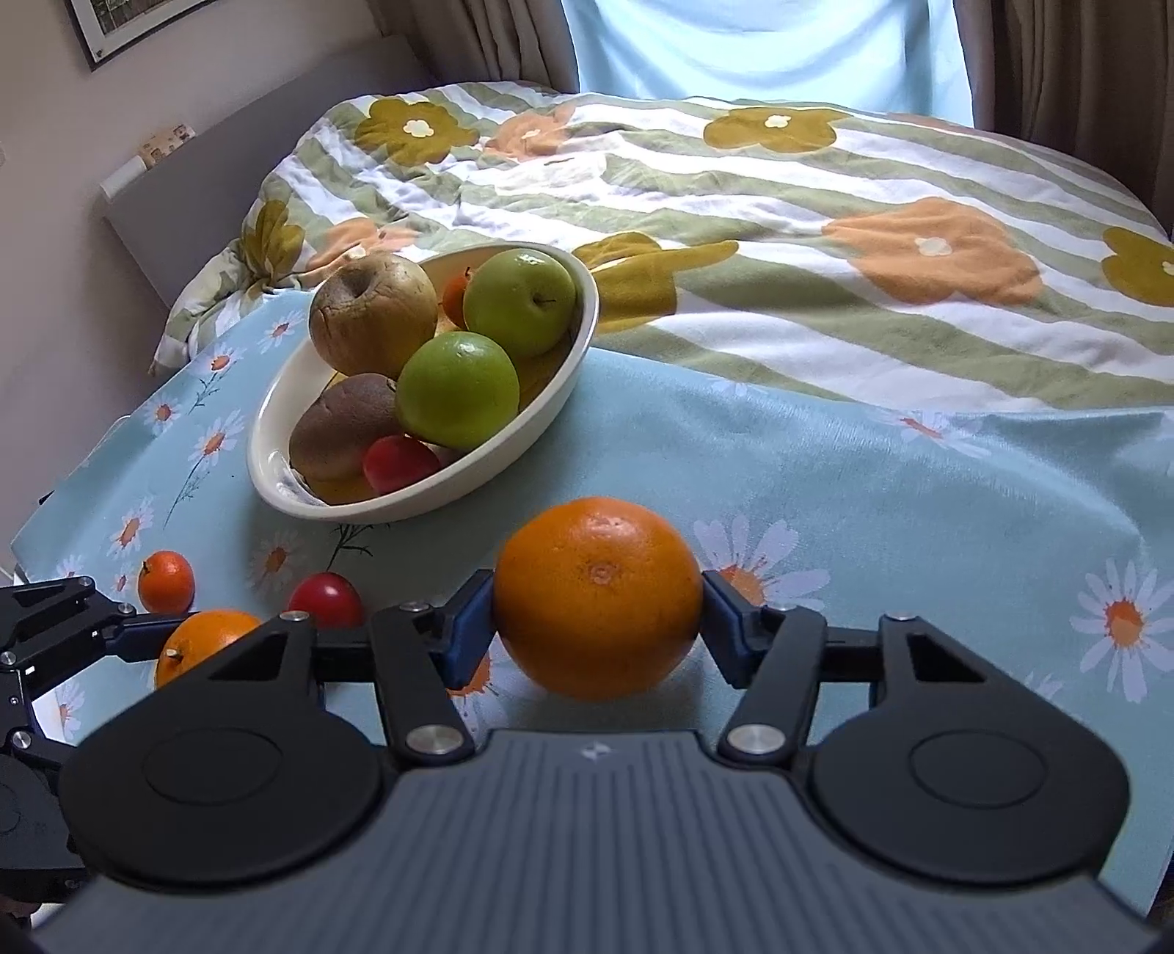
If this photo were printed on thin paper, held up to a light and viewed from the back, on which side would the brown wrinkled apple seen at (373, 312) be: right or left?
right
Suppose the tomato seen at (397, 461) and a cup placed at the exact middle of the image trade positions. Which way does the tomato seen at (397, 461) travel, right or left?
right
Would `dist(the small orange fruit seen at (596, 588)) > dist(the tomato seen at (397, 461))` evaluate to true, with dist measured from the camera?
no
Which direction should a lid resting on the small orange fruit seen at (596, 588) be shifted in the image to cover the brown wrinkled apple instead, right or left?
left
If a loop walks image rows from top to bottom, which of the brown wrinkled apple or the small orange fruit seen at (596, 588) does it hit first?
the brown wrinkled apple
